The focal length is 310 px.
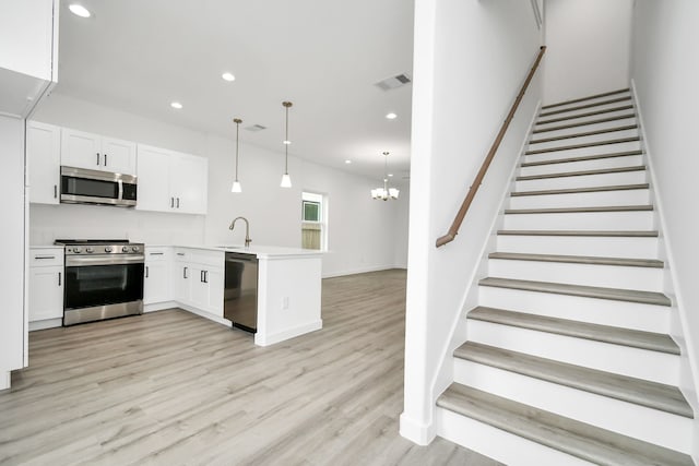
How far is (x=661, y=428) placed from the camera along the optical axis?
141 cm

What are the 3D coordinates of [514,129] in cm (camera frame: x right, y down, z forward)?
(170, -106, 322)

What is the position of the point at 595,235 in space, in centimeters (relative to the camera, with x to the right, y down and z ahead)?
(178, 2, 228)

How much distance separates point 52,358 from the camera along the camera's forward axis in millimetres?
2826

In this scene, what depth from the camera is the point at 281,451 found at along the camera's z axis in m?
1.67

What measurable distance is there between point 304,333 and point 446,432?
2.13m

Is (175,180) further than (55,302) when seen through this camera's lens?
Yes

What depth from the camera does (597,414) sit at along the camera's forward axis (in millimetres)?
1553

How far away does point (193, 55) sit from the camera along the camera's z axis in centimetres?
318

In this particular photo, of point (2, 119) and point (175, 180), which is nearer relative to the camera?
point (2, 119)

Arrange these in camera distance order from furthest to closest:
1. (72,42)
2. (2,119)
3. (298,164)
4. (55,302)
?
(298,164), (55,302), (72,42), (2,119)

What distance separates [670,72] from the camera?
6.66 feet

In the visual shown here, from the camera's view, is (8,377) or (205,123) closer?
(8,377)

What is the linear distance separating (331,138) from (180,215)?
2949mm

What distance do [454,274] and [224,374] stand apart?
199 cm

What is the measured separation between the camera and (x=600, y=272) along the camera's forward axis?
2.11 m

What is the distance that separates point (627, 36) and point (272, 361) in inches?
277

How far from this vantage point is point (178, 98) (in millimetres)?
4203

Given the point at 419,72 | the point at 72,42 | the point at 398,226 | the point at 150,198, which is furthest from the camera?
the point at 398,226

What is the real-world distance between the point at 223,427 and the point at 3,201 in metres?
2.17

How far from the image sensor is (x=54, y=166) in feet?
12.5

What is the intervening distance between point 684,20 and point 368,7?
1.96m

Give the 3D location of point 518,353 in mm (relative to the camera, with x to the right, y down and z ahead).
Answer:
(1042, 742, 1942)
